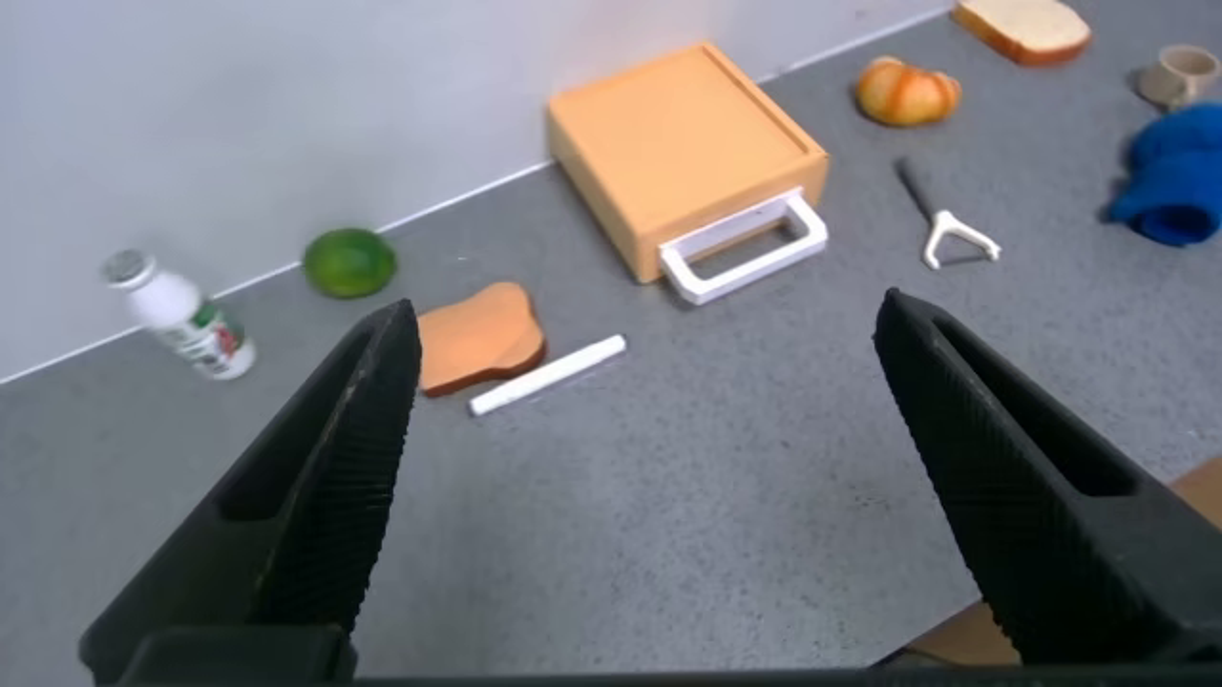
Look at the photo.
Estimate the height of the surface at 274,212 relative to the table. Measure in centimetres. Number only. 7
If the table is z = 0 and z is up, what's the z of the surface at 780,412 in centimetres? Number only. 0
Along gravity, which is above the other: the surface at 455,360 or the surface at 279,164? surface at 279,164
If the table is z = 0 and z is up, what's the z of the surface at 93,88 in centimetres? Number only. 22
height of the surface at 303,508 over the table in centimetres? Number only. 40
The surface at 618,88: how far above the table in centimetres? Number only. 7
